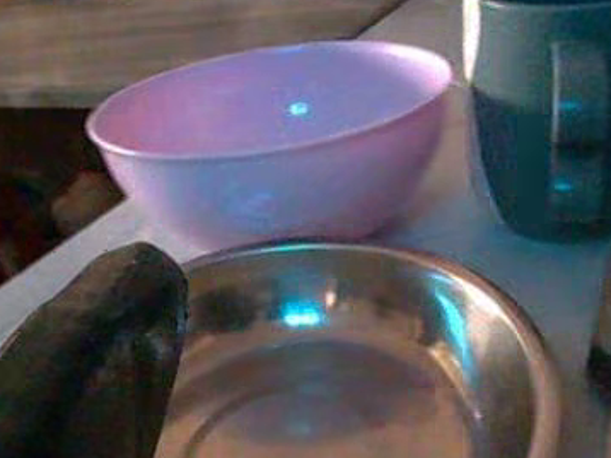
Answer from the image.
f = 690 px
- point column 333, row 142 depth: 22 cm
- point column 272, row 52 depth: 34 cm
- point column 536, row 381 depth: 17 cm
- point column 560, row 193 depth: 22 cm
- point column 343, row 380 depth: 21 cm
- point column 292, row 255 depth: 23 cm
